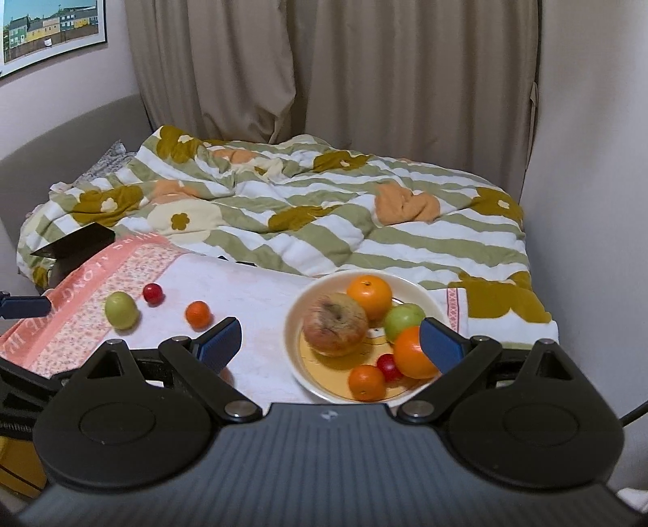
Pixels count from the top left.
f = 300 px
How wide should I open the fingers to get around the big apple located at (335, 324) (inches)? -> 2.6in
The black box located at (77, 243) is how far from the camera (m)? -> 0.762m
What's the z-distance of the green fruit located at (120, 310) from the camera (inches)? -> 13.6in
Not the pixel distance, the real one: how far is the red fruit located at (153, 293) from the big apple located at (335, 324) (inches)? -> 11.3in
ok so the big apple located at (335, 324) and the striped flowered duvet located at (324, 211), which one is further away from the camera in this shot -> the striped flowered duvet
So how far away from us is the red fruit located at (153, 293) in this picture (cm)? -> 39.9cm
